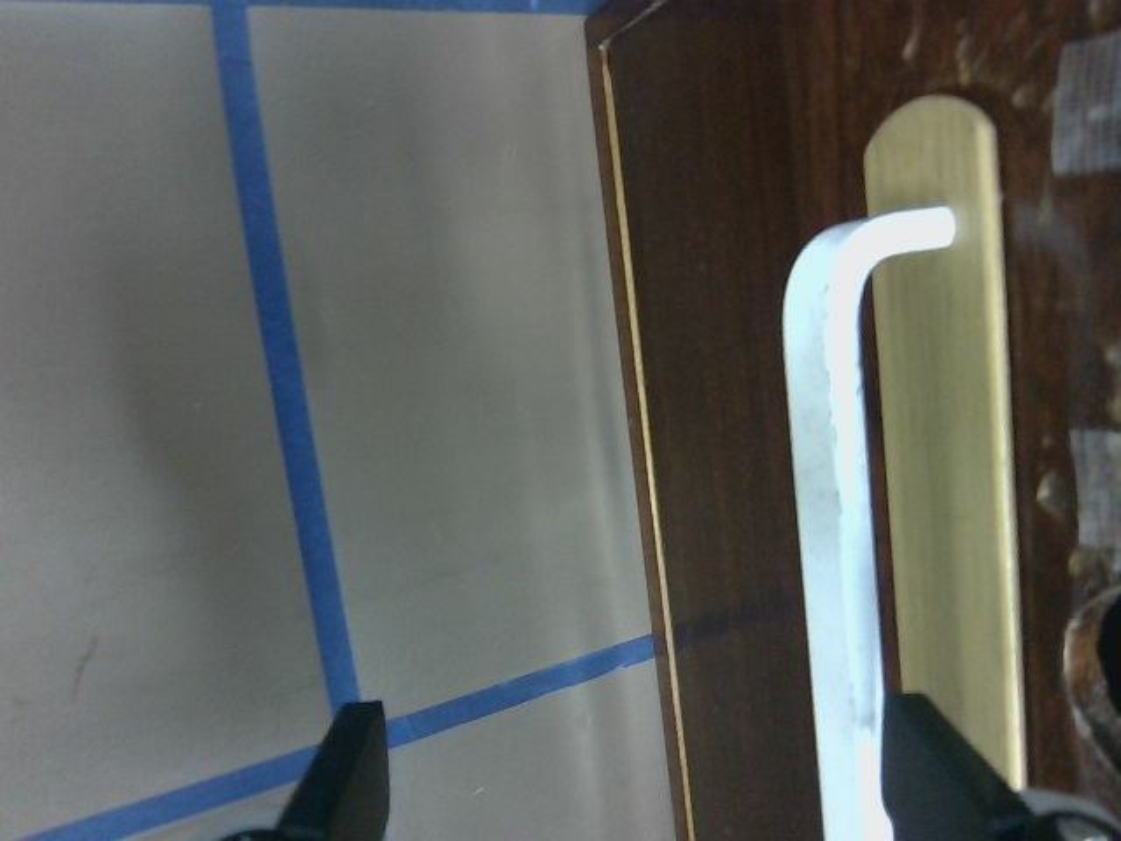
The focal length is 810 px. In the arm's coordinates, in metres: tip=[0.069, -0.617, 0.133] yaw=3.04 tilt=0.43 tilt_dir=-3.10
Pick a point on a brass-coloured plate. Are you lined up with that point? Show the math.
Brass-coloured plate: pixel (932, 156)
Spot straight below the gripper: (445, 574)
Error right in the image ≈ 0.052 m
Error up in the image ≈ 0.106 m
Image right, in the arm's axes = (cos(yaw), sin(yaw)) = (cos(3.04), sin(3.04)) = (-0.995, 0.101)
Image up, in the arm's axes = (-sin(yaw), cos(yaw)) = (-0.101, -0.995)
Move = error right * image right + error up * image up = 0.052 * (-0.995, 0.101) + 0.106 * (-0.101, -0.995) = (-0.062, -0.100) m
New position = tip + move = (0.069, -0.617) + (-0.062, -0.100) = (0.007, -0.717) m
Length of the move = sqrt((-0.062)^2 + (-0.100)^2) = 0.118 m
Lined up (within 0.02 m)? 0.118 >= 0.02, so no
